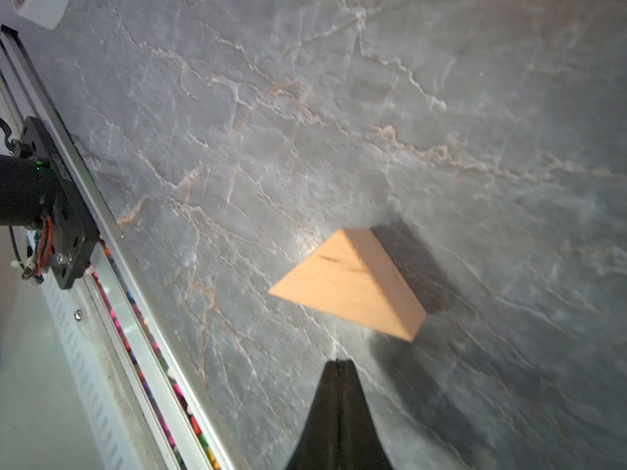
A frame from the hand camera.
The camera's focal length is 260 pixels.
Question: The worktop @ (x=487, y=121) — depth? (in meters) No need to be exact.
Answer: 0.09 m.

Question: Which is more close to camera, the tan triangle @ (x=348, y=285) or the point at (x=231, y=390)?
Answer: The tan triangle @ (x=348, y=285), by the look of it.

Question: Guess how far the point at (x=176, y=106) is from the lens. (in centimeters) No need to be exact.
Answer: It's roughly 19 cm from the lens.

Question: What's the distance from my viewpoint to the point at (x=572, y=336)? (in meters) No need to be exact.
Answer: 0.08 m, roughly.

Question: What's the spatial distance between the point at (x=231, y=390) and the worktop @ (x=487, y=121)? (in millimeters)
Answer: roughly 178 mm

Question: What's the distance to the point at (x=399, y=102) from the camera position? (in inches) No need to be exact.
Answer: Somewhere near 4 in.

